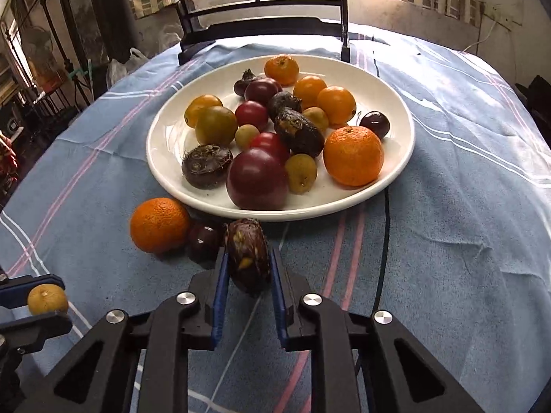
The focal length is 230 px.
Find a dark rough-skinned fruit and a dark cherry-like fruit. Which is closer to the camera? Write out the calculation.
Dark rough-skinned fruit: pixel (248, 253), depth ≈ 11.1 cm
Dark cherry-like fruit: pixel (205, 239), depth ≈ 14.0 cm
Depths: 11.1 < 14.0
Answer: dark rough-skinned fruit
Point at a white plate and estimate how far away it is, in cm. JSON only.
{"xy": [393, 107], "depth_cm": 18.9}
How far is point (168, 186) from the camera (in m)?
0.161
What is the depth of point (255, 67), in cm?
28.3
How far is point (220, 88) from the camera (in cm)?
27.8
